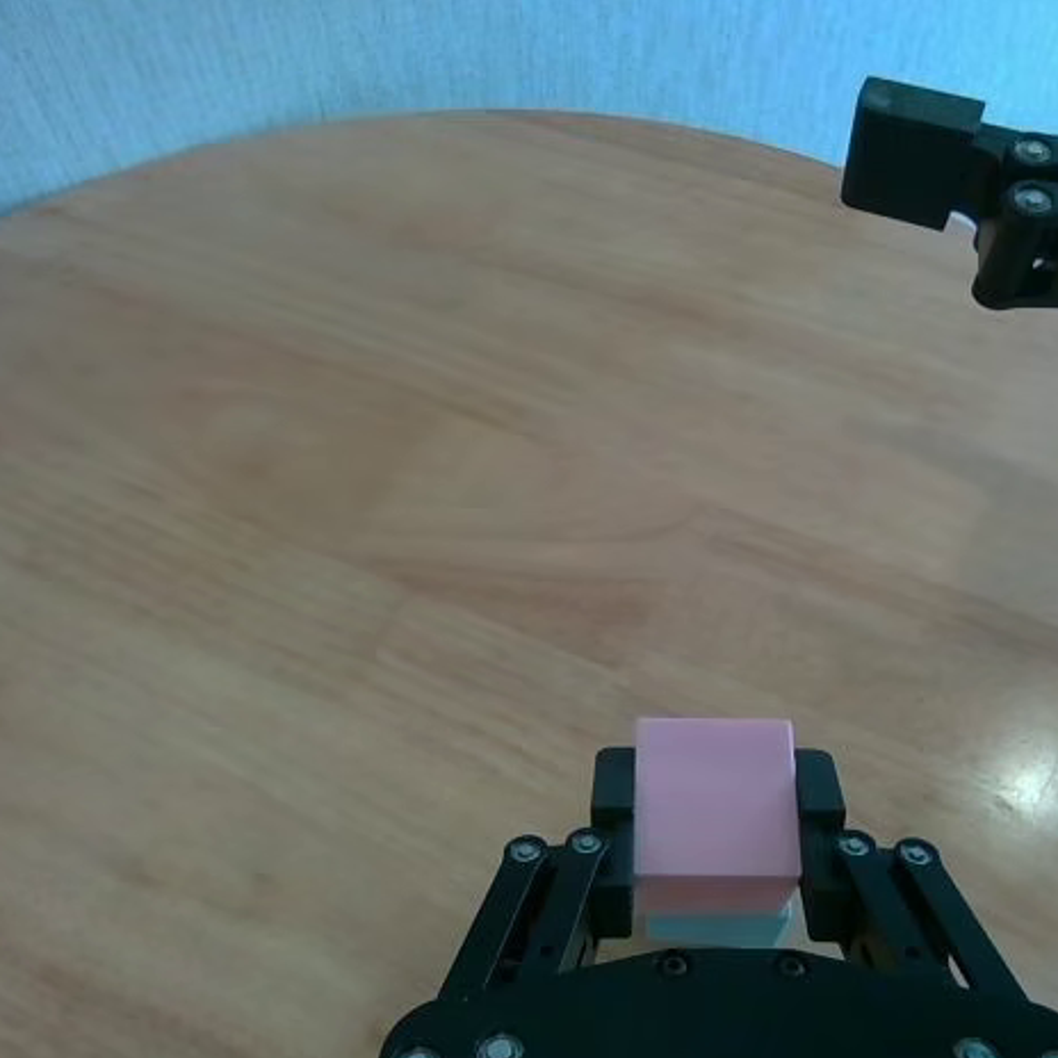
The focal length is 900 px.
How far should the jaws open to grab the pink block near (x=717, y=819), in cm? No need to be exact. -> 3 centimetres
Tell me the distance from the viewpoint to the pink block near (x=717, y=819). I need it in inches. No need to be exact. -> 6 inches
